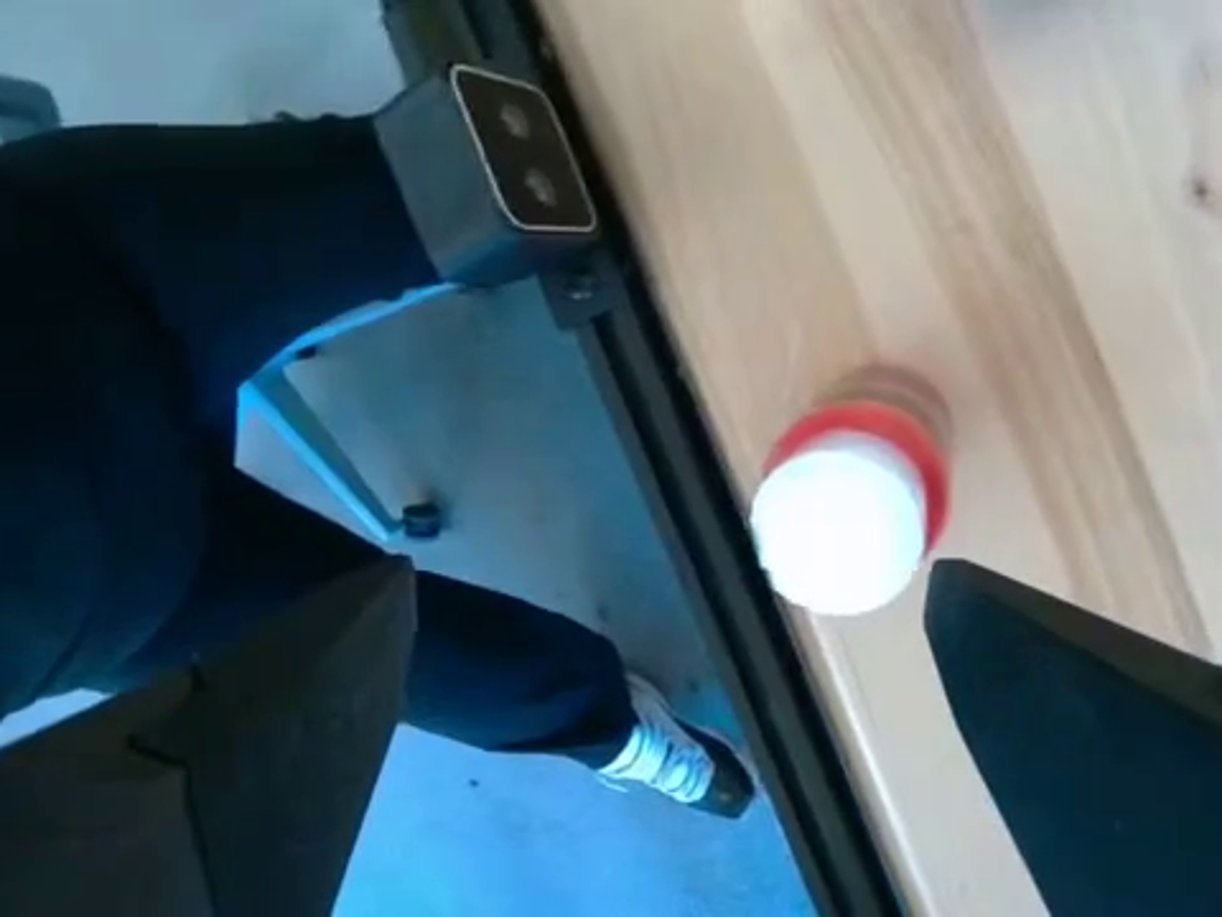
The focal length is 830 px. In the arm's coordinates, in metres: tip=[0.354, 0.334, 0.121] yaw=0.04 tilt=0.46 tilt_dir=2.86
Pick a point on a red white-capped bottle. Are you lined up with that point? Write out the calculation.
Red white-capped bottle: at (849, 518)
Going straight down, the gripper lands at: (745, 530)
Gap right in the picture ~ 0.016 m
Gap up in the picture ~ 0.004 m
Picture right, in the arm's axes = (cos(yaw), sin(yaw)) = (cos(0.04), sin(0.04)) = (0.999, 0.040)
Picture up, in the arm's axes = (-sin(yaw), cos(yaw)) = (-0.040, 0.999)
Move = gap right * picture right + gap up * picture up = 0.016 * (0.999, 0.040) + 0.004 * (-0.040, 0.999) = (0.016, 0.005) m
New position = tip + move = (0.354, 0.334) + (0.016, 0.005) = (0.370, 0.339) m
Distance to move = sqrt(0.016**2 + 0.005**2) = 0.017 m
Lined up (within 0.02 m)? 0.017 < 0.02, so yes
